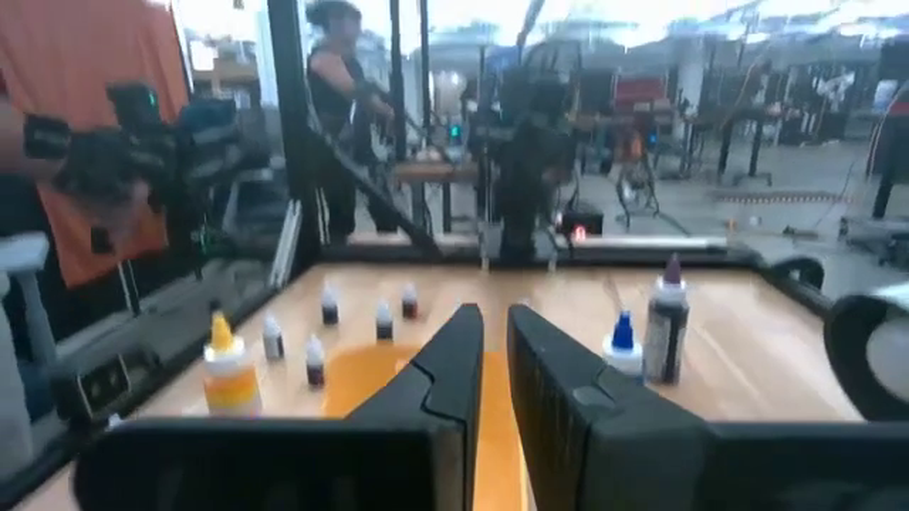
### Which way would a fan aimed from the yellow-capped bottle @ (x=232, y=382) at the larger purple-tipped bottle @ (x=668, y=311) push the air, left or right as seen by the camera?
right

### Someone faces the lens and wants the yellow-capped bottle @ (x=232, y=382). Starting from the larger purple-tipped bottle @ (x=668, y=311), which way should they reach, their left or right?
right

